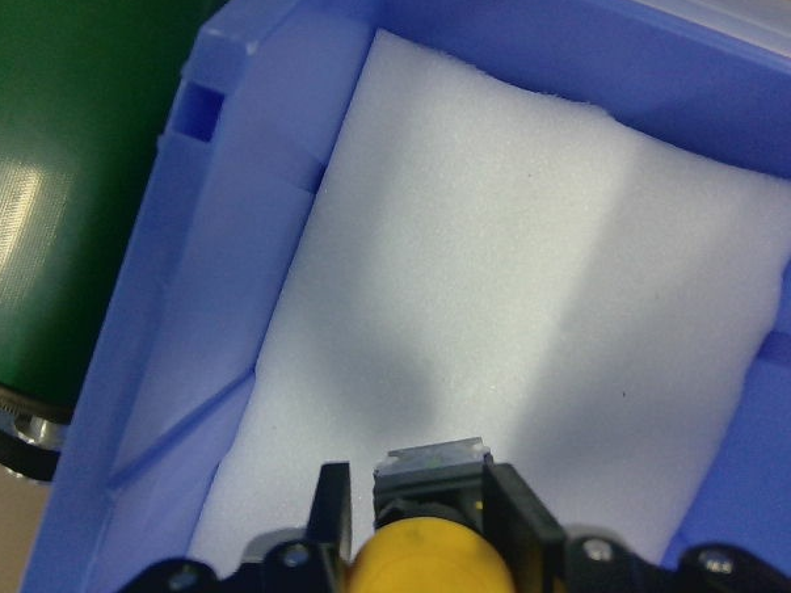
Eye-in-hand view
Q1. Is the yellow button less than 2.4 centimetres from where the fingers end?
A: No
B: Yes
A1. A

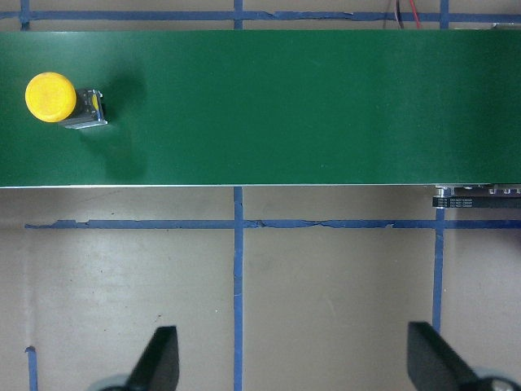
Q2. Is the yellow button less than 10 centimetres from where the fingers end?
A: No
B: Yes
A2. A

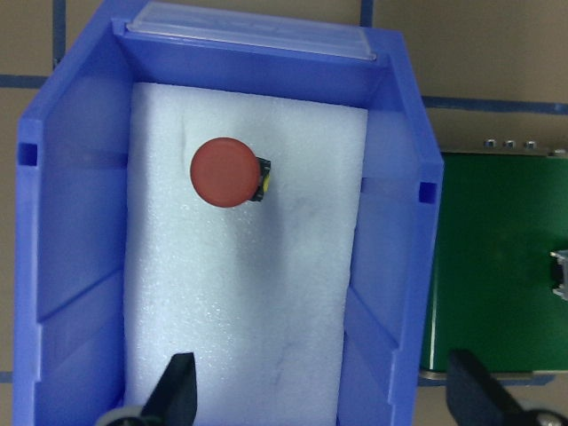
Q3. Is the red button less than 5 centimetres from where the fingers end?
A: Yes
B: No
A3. B

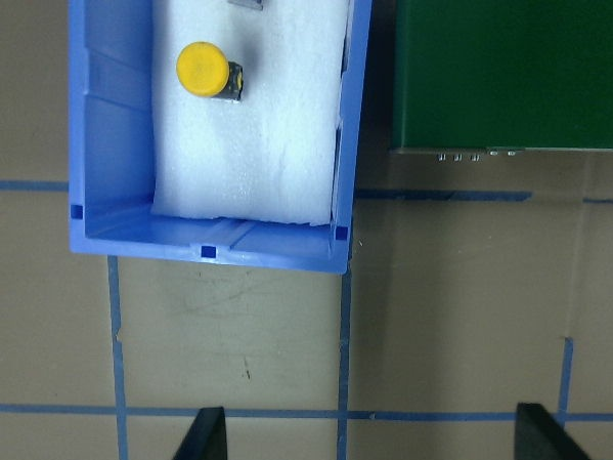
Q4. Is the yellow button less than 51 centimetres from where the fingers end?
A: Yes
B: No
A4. A

